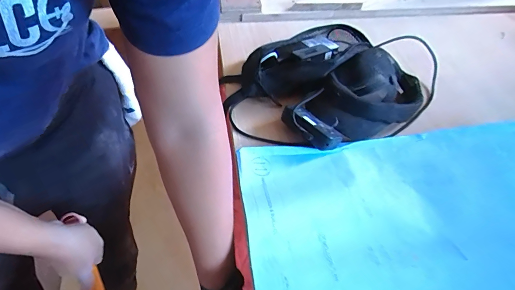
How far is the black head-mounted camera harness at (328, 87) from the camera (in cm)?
58.5
